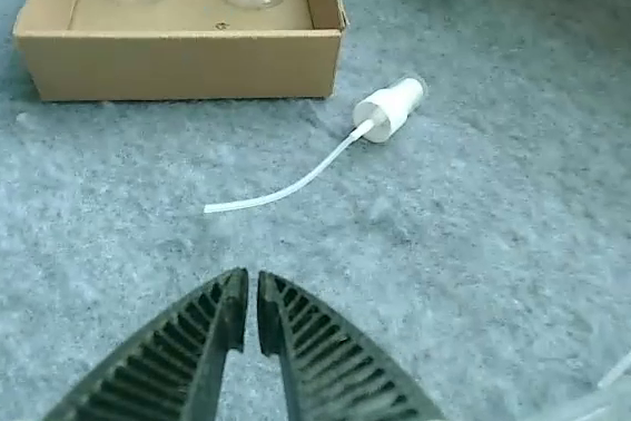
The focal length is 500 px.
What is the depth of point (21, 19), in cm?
23.0
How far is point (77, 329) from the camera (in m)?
0.185
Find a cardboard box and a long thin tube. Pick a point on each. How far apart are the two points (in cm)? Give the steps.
Cardboard box: pixel (90, 48), depth ~ 23.2 cm
Long thin tube: pixel (244, 204), depth ~ 22.6 cm
Difference across the image ~ 10.1 cm
Depth difference = 23.2 - 22.6 = 0.6 cm
Distance = sqrt(difference across the image**2 + depth difference**2) = sqrt(10.1**2 + 0.6**2) = 10.1 cm
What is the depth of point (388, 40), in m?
0.313
